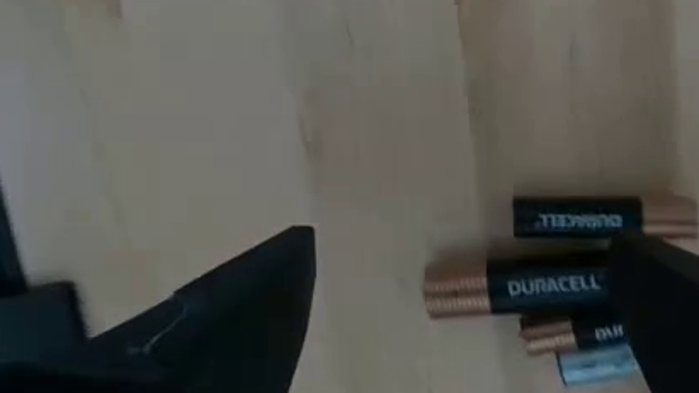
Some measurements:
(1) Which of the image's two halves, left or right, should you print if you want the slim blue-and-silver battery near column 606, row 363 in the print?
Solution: right
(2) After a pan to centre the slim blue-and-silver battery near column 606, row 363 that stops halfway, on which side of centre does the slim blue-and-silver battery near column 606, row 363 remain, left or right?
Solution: right
